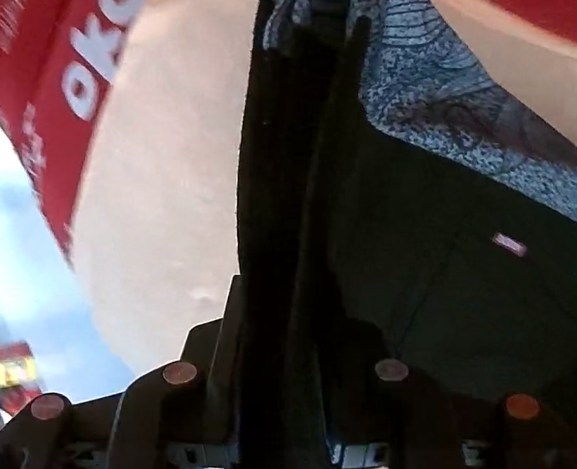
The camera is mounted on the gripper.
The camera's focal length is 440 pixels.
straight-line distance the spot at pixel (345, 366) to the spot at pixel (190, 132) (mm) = 321
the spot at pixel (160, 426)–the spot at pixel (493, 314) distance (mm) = 184
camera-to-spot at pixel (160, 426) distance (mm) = 67
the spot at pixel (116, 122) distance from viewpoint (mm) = 439
